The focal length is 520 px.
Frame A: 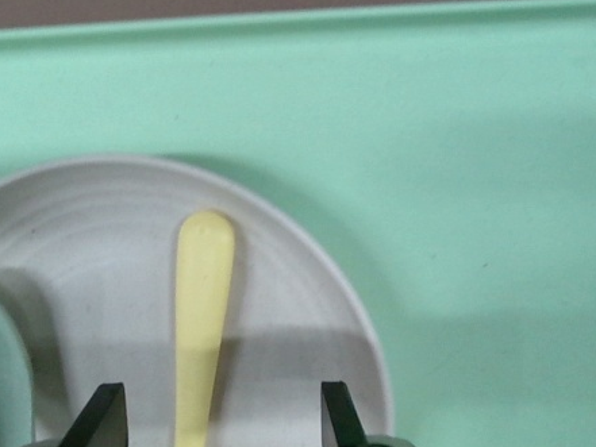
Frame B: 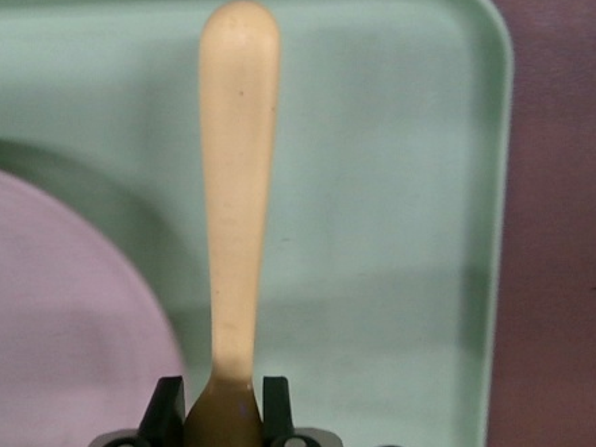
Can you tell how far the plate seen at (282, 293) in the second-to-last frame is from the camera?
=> ~0.205m
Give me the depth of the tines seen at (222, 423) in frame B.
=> ~0.147m
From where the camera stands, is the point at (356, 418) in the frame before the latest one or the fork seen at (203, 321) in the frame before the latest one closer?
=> the point at (356, 418) in the frame before the latest one
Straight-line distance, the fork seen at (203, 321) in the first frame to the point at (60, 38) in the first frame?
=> ~0.123m
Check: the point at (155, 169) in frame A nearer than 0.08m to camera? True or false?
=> false
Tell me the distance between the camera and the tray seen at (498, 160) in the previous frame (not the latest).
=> ~0.201m
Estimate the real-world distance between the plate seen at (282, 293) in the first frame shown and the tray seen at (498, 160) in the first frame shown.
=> ~0.096m
